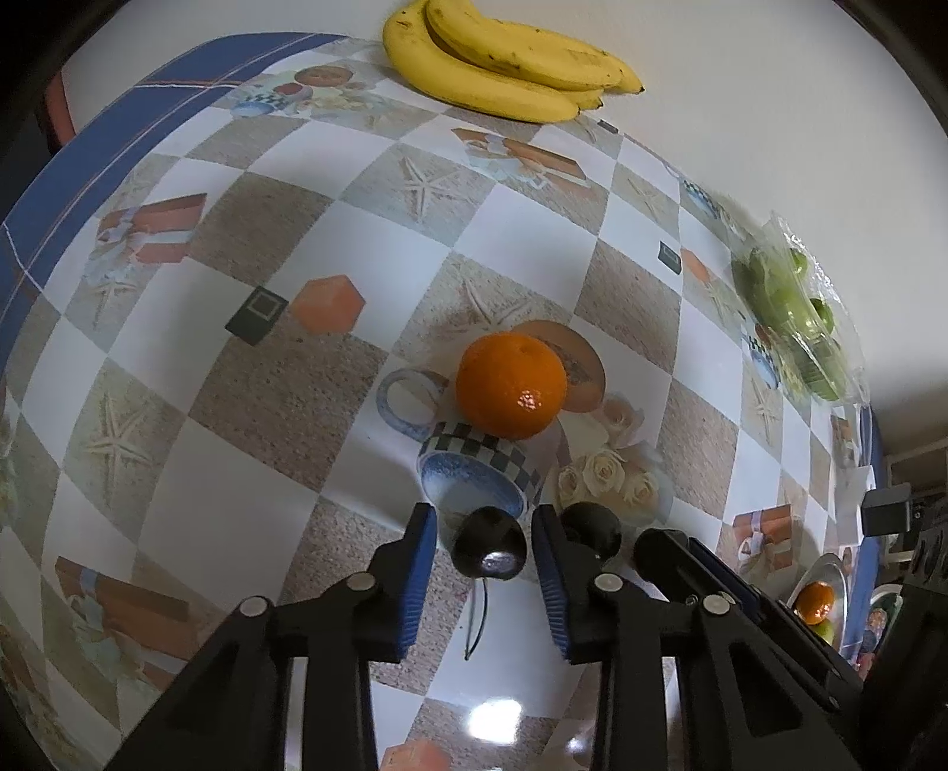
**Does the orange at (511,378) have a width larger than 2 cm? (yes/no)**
Yes

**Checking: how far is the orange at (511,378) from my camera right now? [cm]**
11.9

